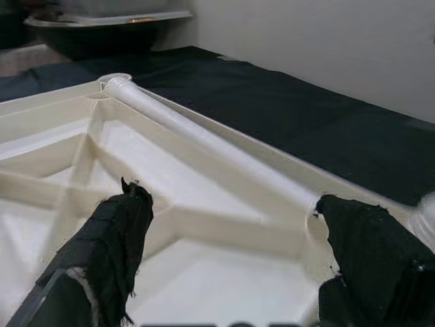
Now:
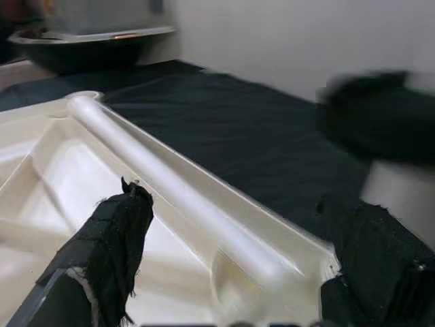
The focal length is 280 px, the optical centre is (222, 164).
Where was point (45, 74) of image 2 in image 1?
[60, 59]
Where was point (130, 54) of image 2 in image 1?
[147, 39]
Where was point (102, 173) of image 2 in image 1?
[155, 151]
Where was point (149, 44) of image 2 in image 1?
[164, 29]
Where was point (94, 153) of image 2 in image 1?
[141, 133]
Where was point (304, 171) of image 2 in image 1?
[346, 150]
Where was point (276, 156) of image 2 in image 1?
[316, 137]
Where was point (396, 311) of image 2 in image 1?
on the gripper
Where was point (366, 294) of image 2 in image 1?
on the gripper
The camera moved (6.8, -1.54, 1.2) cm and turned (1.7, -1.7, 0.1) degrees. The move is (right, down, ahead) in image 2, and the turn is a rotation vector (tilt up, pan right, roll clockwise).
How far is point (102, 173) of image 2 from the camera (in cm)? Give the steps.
Same point in image 1: (155, 151)
Lens distortion: small
Without the rotation = (155, 151) rotated by (-1.7, 1.7, -0.1) degrees = (164, 159)
Disparity in x = 164 - 102 = 62 px
Pixels from centre = 164 - 222 = -58 px
Depth = (focal length * move right - pixels from centre * move ahead) / disparity = (280 * 6.8 - (-58) * 1.2) / 62 = (1904 - (-69.6)) / 62 = 1973.6 / 62 = 31.8 cm
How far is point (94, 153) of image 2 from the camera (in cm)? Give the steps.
Same point in image 1: (141, 133)
Lens distortion: small
Without the rotation = (141, 133) rotated by (-1.7, 1.7, -0.1) degrees = (150, 142)
Disparity in x = 150 - 94 = 56 px
Pixels from centre = 150 - 222 = -72 px
Depth = (focal length * move right - pixels from centre * move ahead) / disparity = (280 * 6.8 - (-72) * 1.2) / 56 = (1904 - (-86.4)) / 56 = 1990.4 / 56 = 35.5 cm
